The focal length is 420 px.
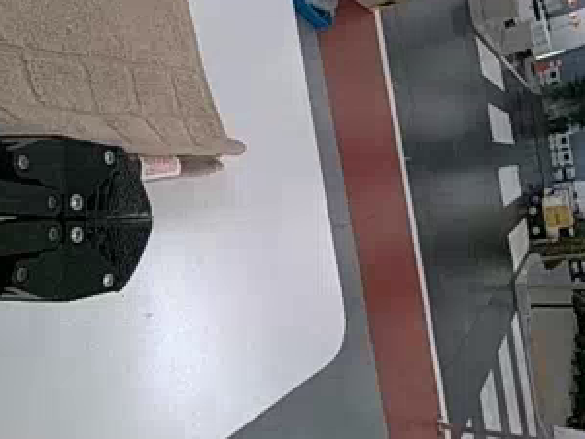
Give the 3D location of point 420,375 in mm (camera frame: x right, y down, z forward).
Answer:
(827, 1011, 2723)

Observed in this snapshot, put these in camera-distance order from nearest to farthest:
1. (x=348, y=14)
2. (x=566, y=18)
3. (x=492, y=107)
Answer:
(x=348, y=14) → (x=492, y=107) → (x=566, y=18)

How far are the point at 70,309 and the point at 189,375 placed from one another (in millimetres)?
88

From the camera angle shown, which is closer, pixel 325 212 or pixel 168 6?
pixel 168 6

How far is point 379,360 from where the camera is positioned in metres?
2.266

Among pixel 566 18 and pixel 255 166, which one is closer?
pixel 255 166

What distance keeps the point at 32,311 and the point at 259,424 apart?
4.726ft

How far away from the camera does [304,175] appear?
0.399 metres

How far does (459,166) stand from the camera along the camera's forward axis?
168.70 inches

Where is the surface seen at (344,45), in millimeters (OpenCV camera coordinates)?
(299, -995, 2400)

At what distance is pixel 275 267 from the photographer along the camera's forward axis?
13.65 inches

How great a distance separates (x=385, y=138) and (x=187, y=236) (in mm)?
2593

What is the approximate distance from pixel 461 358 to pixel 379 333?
1.594 m

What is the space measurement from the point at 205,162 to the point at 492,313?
197.94 inches

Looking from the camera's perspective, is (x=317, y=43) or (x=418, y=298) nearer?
(x=317, y=43)

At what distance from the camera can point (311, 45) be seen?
2.086 m

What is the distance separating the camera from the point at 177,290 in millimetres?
266

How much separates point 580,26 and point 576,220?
6.337 m

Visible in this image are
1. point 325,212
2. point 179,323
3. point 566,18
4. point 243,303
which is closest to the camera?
point 179,323

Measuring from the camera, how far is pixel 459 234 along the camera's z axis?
390.9 cm

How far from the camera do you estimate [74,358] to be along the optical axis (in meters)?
0.211

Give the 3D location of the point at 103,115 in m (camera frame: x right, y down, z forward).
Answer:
(-0.109, -0.060, 0.242)

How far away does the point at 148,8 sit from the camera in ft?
0.901
